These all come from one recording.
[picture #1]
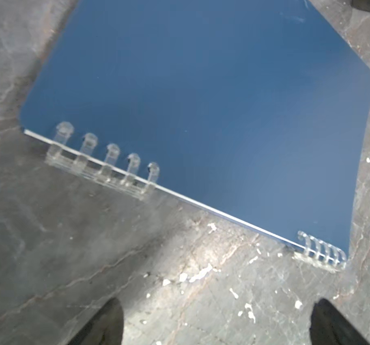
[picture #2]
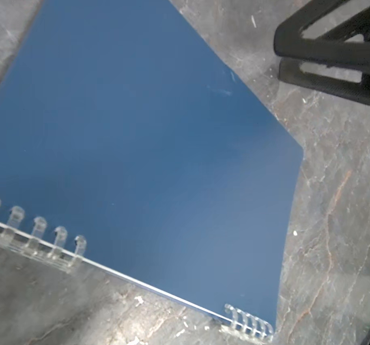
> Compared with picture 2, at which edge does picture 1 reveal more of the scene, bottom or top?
Bottom
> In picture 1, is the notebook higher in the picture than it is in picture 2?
Yes
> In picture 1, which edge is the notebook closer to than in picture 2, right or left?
Right
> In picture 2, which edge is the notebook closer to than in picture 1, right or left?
Left
